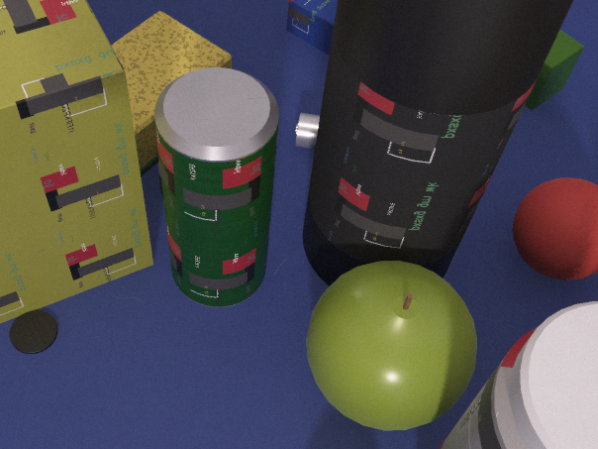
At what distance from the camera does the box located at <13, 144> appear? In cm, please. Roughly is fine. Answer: About 31 centimetres.
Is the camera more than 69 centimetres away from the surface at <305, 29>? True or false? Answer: False.
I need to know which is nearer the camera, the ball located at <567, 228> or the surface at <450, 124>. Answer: That would be the surface at <450, 124>.
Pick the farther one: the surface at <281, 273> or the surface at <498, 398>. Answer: The surface at <281, 273>, by depth.
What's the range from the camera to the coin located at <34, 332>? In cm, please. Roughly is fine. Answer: Roughly 40 centimetres from the viewpoint.
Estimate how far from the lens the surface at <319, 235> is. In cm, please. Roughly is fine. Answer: About 41 centimetres from the camera.
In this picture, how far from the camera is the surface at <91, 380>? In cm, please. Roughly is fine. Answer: 39 centimetres, roughly.
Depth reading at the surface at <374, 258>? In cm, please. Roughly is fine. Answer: Its depth is about 39 centimetres.
